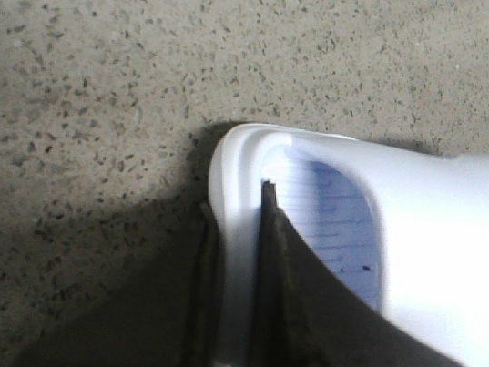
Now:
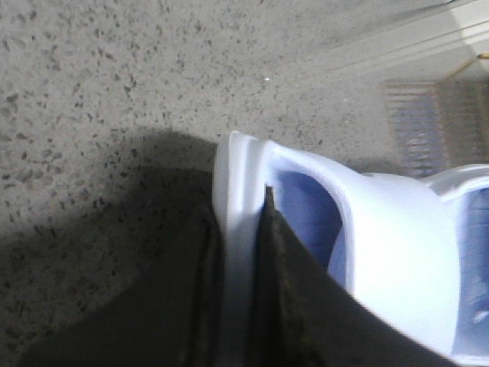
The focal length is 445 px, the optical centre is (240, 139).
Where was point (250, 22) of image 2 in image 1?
[486, 34]
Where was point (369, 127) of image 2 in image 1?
out of view
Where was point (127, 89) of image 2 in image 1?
[411, 126]
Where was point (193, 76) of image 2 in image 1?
[449, 102]
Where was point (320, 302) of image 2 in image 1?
on the gripper
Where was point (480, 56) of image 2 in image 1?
out of view
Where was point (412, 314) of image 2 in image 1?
out of view
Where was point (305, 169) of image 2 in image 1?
moved
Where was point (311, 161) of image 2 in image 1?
moved
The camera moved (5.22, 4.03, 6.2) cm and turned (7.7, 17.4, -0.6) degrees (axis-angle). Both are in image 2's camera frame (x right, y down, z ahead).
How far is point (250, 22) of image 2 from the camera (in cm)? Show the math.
Match in image 1: (486, 34)
Lens distortion: small
With the camera's turn undone = (486, 34) rotated by (-7.7, -17.4, 0.6) degrees = (328, 105)
Disparity in y = 105 - 22 = 83 px
Pixels from centre = 105 - 139 = -34 px
Depth = (focal length · move down - pixels from centre · move ahead) / disparity = (445 · 4.03 - (-34) · 6.2) / 83 = (1793.35 - (-210.8)) / 83 = 2004.15 / 83 = 24.1 cm
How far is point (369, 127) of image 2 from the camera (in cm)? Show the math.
Match in image 1: out of view, so can't triangulate
Depth by eye ≈ 35.7 cm
